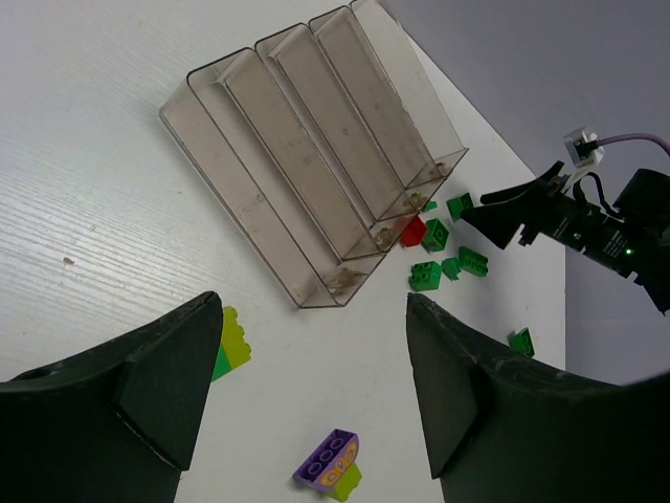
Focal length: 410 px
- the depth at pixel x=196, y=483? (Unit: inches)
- around 12.7 inches
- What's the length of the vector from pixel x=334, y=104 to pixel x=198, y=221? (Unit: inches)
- around 9.2 inches
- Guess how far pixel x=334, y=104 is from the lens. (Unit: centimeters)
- around 48.8 centimeters
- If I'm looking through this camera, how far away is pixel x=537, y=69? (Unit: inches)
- around 24.8 inches
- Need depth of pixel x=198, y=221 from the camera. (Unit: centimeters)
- around 35.8 centimeters
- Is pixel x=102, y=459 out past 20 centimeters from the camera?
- no
